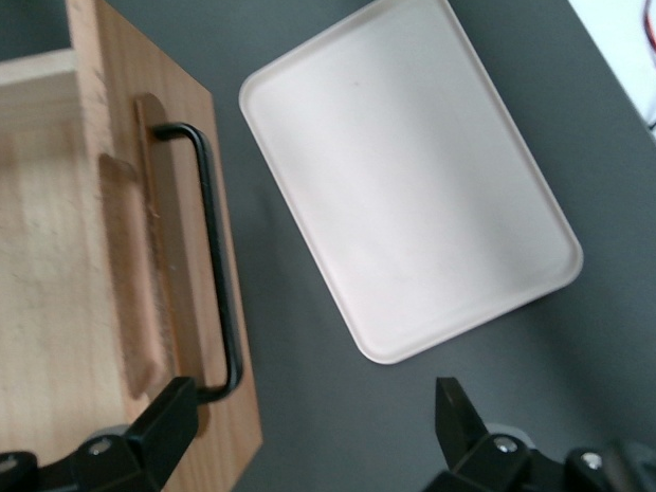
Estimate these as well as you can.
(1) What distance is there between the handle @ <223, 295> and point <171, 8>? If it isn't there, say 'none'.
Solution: 18.4 inches
